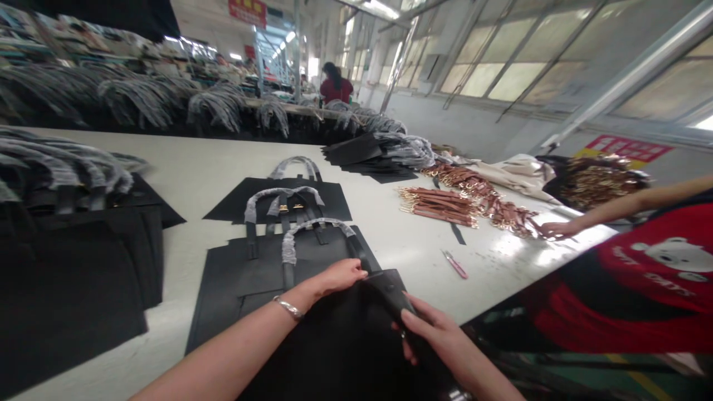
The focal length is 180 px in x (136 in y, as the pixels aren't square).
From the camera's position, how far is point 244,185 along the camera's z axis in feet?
2.03

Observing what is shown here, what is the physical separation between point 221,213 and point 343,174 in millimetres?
528

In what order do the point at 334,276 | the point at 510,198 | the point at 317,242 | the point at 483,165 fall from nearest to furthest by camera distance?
the point at 334,276, the point at 317,242, the point at 510,198, the point at 483,165

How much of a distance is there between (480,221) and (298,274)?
0.69 m

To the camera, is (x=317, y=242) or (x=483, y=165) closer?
(x=317, y=242)

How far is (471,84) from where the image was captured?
9.688ft

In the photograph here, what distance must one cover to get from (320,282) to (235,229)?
0.31 m

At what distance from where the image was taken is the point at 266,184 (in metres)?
0.64

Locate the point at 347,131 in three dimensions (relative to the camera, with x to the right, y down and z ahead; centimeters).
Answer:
(-9.5, -85.8, 157.4)

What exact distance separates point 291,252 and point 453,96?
4576 millimetres

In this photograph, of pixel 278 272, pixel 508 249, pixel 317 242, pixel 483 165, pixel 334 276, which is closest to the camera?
pixel 334 276

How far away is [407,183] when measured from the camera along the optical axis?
0.87 m

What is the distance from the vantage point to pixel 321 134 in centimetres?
167.2

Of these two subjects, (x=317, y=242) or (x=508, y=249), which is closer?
(x=317, y=242)

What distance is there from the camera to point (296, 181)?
68.6cm

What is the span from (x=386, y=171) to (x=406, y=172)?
128 millimetres

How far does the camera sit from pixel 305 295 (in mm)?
266

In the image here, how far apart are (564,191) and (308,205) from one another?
202.4 centimetres

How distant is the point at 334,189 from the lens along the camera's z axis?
2.315 feet

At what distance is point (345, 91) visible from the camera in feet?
8.60

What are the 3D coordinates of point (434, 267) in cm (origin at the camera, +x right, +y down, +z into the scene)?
(20.1, 22.5, 45.8)

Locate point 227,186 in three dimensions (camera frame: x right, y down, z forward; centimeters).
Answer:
(-44.8, -7.4, 59.8)

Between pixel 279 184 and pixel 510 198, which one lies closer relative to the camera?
pixel 279 184
